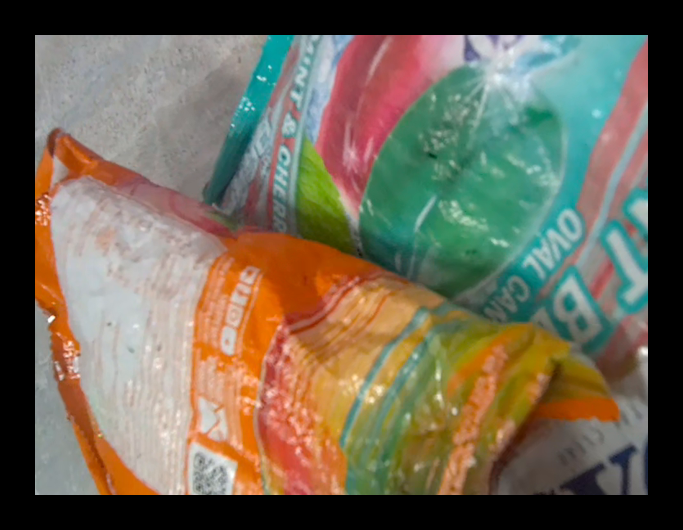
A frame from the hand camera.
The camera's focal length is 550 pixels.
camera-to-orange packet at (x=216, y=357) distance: 4.3 in.
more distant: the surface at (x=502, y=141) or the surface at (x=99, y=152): The surface at (x=99, y=152).
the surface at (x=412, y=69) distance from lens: 3.7 in.
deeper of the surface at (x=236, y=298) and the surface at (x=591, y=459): The surface at (x=236, y=298).
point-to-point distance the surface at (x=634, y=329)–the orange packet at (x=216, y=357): 2.9 in.
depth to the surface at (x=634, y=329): 2.9 in.
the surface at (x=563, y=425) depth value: 3.4 in.
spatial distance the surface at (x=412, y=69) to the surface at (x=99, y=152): 6.5 in.
